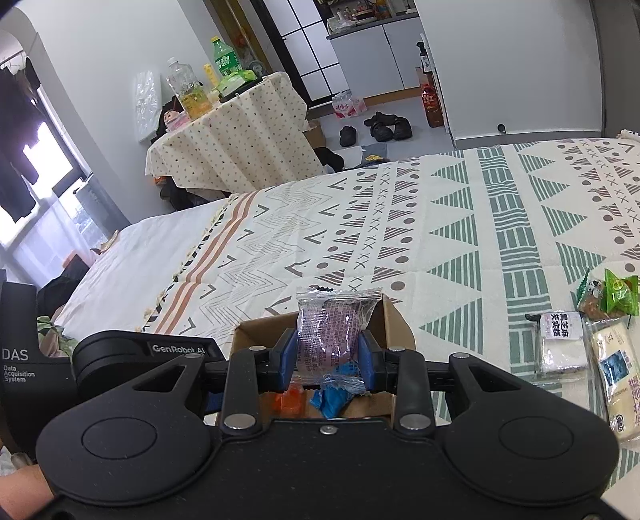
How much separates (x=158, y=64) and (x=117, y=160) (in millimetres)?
640

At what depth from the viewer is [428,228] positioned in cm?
42.0

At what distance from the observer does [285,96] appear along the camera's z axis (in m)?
0.85

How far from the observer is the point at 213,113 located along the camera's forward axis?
0.72 metres

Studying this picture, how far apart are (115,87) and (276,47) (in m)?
1.99

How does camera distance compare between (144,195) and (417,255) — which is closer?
(417,255)

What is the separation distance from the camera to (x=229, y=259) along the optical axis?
579mm

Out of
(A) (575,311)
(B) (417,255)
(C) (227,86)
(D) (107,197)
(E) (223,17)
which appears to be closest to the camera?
(A) (575,311)

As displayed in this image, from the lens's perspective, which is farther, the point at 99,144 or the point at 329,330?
the point at 99,144

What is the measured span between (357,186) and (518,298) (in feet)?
1.29

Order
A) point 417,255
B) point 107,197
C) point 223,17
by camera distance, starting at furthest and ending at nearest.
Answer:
point 223,17
point 107,197
point 417,255

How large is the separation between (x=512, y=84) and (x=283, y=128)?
113.5cm

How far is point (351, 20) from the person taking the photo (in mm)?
1964

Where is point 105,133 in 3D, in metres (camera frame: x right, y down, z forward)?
(-1.187, -0.692, 1.154)

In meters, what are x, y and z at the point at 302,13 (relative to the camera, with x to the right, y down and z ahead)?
(-0.254, -2.499, 2.209)

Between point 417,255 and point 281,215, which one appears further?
point 281,215

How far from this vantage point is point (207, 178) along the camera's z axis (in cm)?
86.3

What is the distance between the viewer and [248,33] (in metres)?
2.38

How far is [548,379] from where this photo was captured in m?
0.20

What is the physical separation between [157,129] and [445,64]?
5.043ft

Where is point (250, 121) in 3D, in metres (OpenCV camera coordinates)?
(-0.221, -0.409, 0.771)

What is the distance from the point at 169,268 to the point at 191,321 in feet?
0.80

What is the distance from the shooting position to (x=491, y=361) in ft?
0.80
